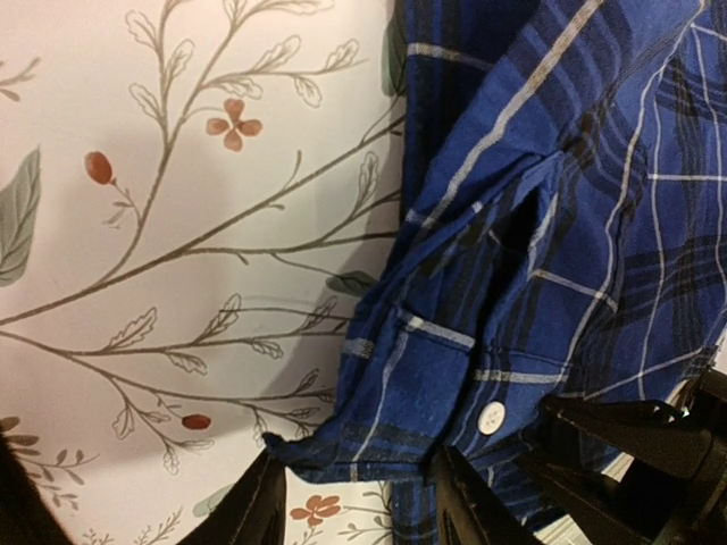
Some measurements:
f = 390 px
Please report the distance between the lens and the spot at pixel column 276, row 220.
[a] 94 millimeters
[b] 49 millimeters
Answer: a
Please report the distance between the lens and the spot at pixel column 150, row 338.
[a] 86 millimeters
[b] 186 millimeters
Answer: a
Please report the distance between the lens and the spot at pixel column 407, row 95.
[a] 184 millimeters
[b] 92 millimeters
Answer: b
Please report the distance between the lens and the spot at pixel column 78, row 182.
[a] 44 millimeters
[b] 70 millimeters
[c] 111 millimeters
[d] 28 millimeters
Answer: b
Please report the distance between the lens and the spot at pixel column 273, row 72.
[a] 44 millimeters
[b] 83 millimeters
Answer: b
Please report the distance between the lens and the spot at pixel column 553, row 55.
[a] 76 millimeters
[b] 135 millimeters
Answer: a
